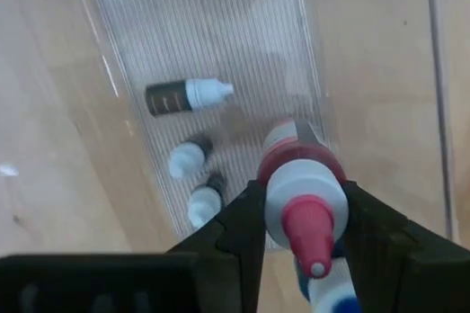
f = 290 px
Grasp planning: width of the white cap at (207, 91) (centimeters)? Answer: Around 1.5 cm.
